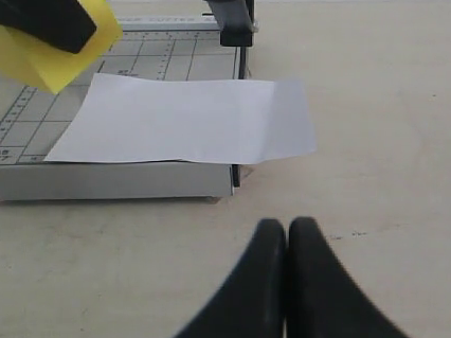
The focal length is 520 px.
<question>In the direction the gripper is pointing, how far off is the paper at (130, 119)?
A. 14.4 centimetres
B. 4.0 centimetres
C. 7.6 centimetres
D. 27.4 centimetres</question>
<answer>D. 27.4 centimetres</answer>
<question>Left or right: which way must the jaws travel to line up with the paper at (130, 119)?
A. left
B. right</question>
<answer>A. left</answer>
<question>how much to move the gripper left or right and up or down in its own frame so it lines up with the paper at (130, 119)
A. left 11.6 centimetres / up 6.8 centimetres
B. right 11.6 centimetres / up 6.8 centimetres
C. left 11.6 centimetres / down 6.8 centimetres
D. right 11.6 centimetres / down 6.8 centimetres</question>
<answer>C. left 11.6 centimetres / down 6.8 centimetres</answer>
